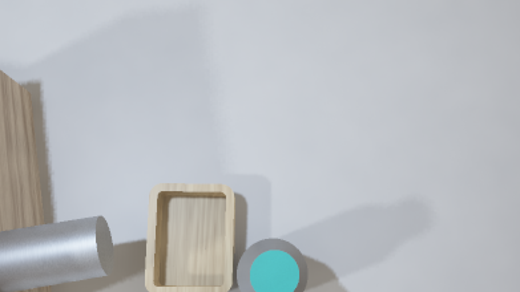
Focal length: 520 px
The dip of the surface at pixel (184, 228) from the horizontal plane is 0°.
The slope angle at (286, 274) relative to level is 0°.
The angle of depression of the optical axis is 77°.
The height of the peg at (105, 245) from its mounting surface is 6.6 cm.
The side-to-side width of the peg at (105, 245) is 4.0 cm.
